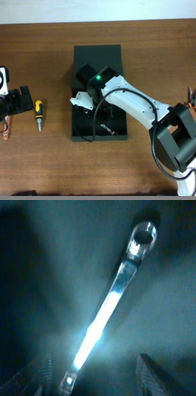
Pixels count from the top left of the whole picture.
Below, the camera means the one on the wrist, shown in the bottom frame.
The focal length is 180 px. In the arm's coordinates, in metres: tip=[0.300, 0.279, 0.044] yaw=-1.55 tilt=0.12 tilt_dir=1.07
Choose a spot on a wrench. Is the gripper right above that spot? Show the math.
Wrench: at (111, 298)
Where the gripper would land: (99, 324)
Gap right in the picture ~ 0.008 m
Gap up in the picture ~ 0.022 m
Picture right, in the arm's axes = (cos(yaw), sin(yaw)) = (cos(-1.55), sin(-1.55)) = (0.021, -1.000)
Picture up, in the arm's axes = (-sin(yaw), cos(yaw)) = (1.000, 0.021)
Move = gap right * picture right + gap up * picture up = 0.008 * (0.021, -1.000) + 0.022 * (1.000, 0.021) = (0.022, -0.008) m
New position = tip + move = (0.300, 0.279) + (0.022, -0.008) = (0.322, 0.271) m
Distance to move = sqrt(0.022**2 + (-0.008)**2) = 0.023 m
Lined up (within 0.02 m)? 0.023 >= 0.02, so no
